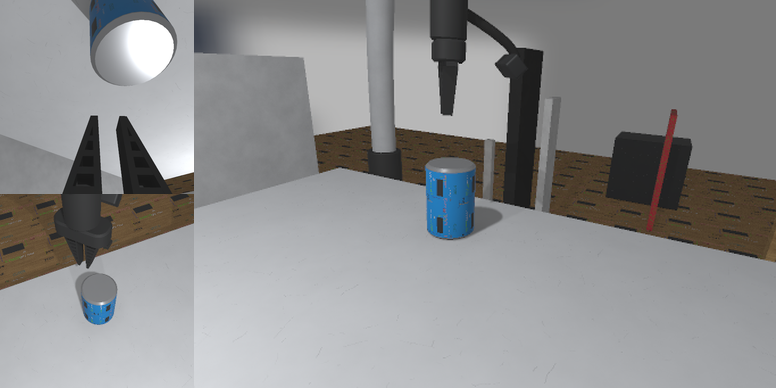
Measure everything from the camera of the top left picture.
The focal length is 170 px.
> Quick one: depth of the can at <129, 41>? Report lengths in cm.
14.0 centimetres
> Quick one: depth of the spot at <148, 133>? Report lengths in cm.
45.7 centimetres
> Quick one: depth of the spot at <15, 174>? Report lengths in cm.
50.6 centimetres
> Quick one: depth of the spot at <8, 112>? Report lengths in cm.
37.5 centimetres
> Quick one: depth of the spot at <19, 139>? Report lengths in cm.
46.2 centimetres
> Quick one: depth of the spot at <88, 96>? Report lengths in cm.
34.7 centimetres
